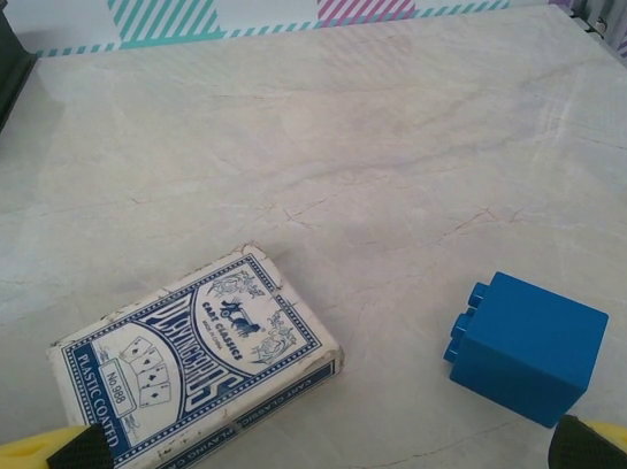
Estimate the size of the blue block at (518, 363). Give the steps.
Physical span ≈ 4.3 cm
Edge pixels: (502, 405), (547, 290)
Apparent span = sqrt((547 - 502)^2 + (405 - 290)^2) = 123 px
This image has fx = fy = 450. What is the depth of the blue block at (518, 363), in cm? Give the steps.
Depth = focal length * physical span / apparent span = 450 * 4.3 / 123 = 15.7 cm
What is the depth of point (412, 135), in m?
0.271
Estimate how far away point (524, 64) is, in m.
0.318
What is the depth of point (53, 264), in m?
0.219
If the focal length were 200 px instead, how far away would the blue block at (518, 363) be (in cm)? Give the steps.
Depth = focal length * physical span / apparent span = 200 * 4.3 / 123 = 7.0 cm
